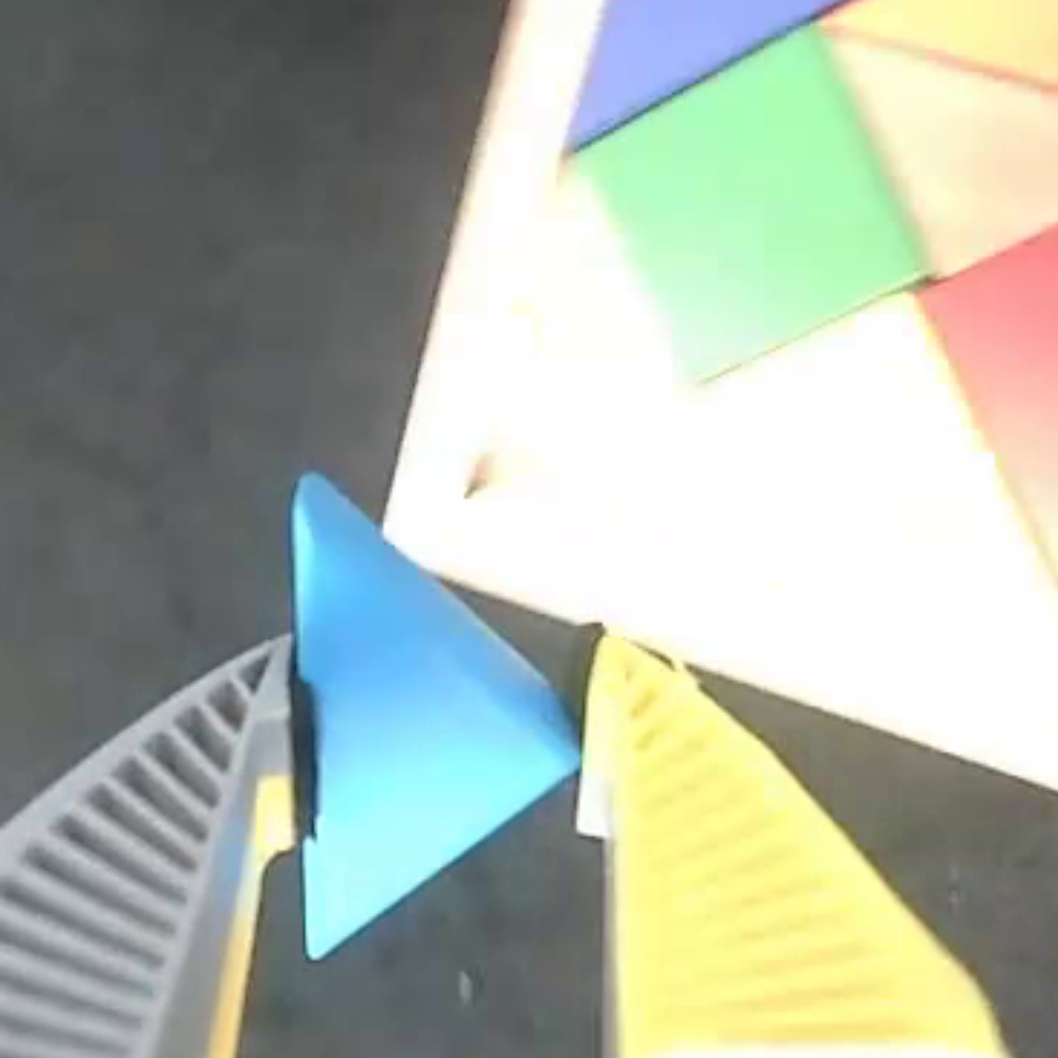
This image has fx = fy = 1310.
I need the square wooden tray at <500, 272> at the green square. Do I move it left or right in the picture?
Right

Is the green square too broad to fit between fingers with a 0.01 meters opening? Reply YES or NO.
YES

